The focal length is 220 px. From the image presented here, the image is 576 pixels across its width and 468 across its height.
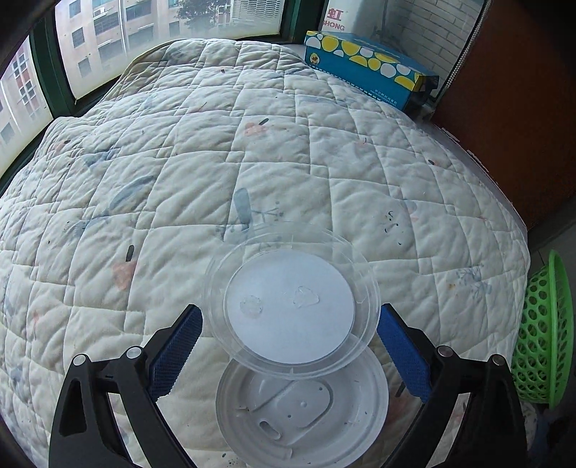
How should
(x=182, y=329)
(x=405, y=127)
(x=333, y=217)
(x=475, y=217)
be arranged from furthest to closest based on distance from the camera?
(x=405, y=127) → (x=475, y=217) → (x=333, y=217) → (x=182, y=329)

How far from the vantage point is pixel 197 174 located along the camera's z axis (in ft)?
0.563

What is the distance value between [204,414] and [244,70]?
0.432 meters

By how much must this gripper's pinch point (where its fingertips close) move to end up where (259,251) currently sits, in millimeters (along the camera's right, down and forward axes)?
(-18, -30, 13)

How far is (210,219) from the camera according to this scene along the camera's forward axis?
155mm

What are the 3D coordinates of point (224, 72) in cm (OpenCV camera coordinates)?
(-10.3, -28.2, 27.0)

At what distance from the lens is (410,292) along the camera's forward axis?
149 mm

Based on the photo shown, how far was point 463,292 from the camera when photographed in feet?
0.503

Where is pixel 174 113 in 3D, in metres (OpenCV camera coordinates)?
(-0.140, -0.162, 0.211)

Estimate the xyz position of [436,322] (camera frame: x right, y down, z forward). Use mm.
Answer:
(120, 62, 140)

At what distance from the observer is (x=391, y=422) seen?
0.104 meters

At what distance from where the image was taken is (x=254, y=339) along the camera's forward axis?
11.1 centimetres

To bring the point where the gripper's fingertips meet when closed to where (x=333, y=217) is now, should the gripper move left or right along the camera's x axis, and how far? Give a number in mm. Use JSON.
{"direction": "right", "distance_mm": 36}

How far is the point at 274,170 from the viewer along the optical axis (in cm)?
18.2

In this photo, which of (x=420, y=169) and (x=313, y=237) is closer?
(x=313, y=237)

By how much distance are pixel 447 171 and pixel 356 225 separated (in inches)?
7.41

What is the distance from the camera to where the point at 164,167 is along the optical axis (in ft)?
0.565

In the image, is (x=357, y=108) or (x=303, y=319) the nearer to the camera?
(x=303, y=319)

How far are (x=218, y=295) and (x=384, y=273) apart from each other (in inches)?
4.61

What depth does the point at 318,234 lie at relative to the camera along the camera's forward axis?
6.29 inches

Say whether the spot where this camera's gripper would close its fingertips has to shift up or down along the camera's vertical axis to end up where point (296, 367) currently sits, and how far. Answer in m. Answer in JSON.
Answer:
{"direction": "down", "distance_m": 0.029}

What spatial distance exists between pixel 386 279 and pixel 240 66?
392mm

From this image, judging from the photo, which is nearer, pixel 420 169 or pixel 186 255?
pixel 186 255

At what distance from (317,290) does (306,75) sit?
1.155 feet

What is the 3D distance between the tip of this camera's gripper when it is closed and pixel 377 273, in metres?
0.072

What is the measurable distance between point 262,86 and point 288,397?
0.349 metres

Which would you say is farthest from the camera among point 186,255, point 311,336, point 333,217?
point 333,217
